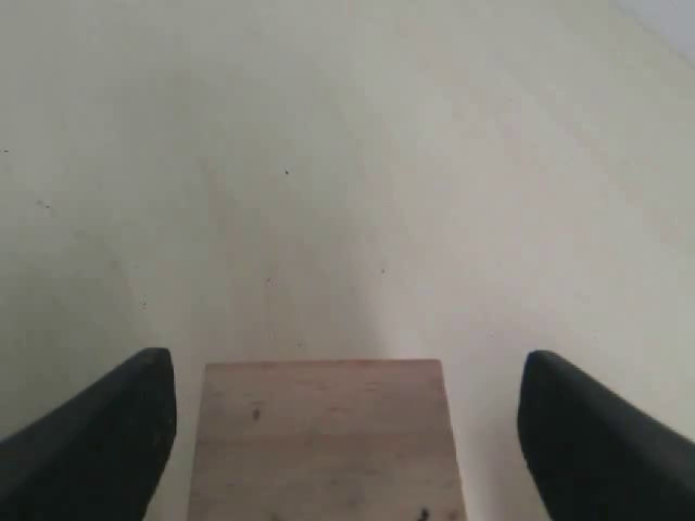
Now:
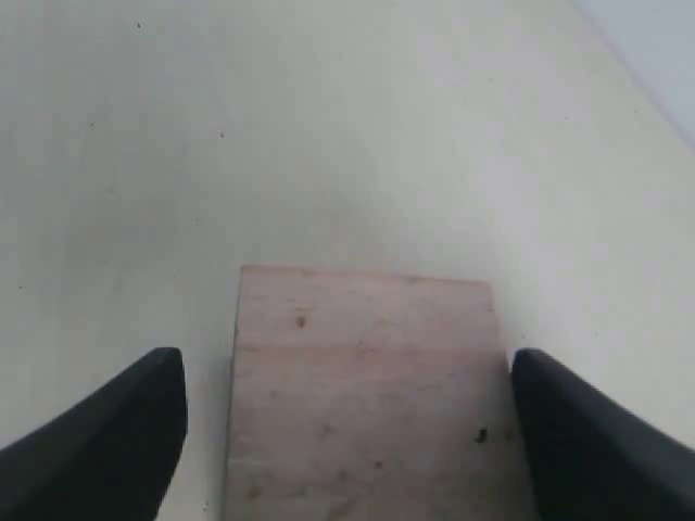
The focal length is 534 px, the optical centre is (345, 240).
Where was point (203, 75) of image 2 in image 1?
[357, 217]
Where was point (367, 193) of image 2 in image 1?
[537, 320]
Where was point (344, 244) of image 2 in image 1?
hidden
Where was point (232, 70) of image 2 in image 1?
[381, 207]
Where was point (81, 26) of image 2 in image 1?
[244, 187]
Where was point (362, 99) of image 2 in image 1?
[507, 217]
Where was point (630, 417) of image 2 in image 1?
on the gripper
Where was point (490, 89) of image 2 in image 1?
[632, 185]
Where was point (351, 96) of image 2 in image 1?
[496, 215]
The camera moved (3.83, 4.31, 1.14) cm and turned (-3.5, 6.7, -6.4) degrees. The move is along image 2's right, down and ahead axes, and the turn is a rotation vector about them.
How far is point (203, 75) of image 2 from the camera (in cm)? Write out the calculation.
Same point in image 1: (357, 217)
Lens distortion: small
Corrected for the turn = (357, 217) rotated by (3.5, -6.7, 6.4) degrees = (299, 182)
Shift in y = 182 - 75 = 107 px
Pixels from centre = 182 - 240 = -58 px
Depth = (focal length * move down - pixels from centre * move ahead) / shift = (534 * 4.31 - (-58) * 1.14) / 107 = (2301.54 - (-66.12)) / 107 = 2367.66 / 107 = 22.1 cm
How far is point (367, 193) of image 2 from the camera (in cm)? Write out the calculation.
Same point in image 1: (537, 320)
Lens distortion: small
Corrected for the turn = (537, 320) rotated by (3.5, -6.7, 6.4) degrees = (460, 301)
Shift in y = 301 - 193 = 108 px
Pixels from centre = 301 - 240 = 61 px
Depth = (focal length * move down - pixels from centre * move ahead) / shift = (534 * 4.31 - 61 * 1.14) / 108 = (2301.54 - 69.54) / 108 = 2232 / 108 = 20.7 cm
